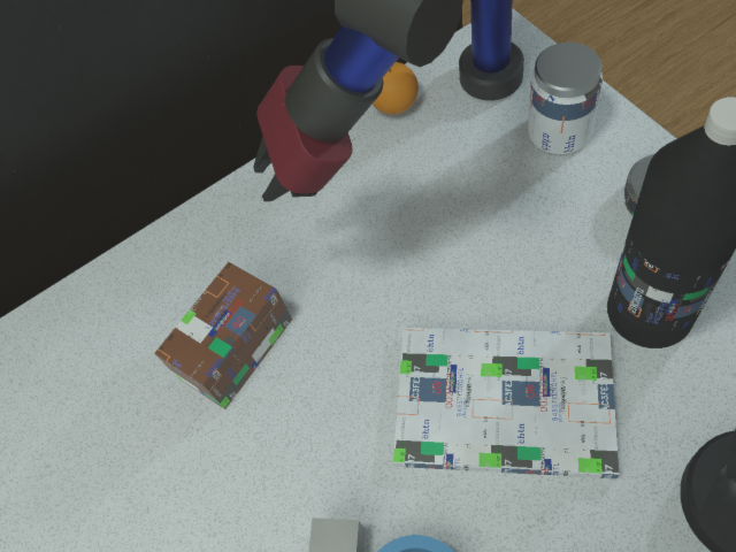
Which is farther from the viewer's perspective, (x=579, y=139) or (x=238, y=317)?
(x=579, y=139)

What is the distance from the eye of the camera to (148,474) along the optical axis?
31.13 inches

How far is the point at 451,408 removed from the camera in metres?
0.766

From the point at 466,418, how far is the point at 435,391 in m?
0.042

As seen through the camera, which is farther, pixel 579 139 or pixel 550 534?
pixel 579 139

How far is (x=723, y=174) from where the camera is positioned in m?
0.555

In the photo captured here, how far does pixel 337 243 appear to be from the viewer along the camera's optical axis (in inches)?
35.22

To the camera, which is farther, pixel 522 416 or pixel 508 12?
pixel 508 12

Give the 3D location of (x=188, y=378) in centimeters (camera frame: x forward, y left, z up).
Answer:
(78.1, 18.4, -10.5)

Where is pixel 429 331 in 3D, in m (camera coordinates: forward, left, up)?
(0.809, -0.065, -0.059)

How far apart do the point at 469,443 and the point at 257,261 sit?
0.329m

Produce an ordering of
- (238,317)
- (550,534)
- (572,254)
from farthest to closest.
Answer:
(572,254), (238,317), (550,534)

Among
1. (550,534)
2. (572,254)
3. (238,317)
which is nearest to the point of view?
(550,534)

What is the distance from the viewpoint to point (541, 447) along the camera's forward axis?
0.735 m

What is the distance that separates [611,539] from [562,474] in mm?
70

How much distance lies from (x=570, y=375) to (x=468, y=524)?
0.179 m

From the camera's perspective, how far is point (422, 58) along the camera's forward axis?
0.535 m

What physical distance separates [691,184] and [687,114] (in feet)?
5.035

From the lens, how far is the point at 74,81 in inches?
34.34

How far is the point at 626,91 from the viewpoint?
6.601ft

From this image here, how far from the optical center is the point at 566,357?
2.544 feet

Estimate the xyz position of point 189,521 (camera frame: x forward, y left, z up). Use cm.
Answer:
(76.1, 17.8, -24.4)

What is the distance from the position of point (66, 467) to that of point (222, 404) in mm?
179
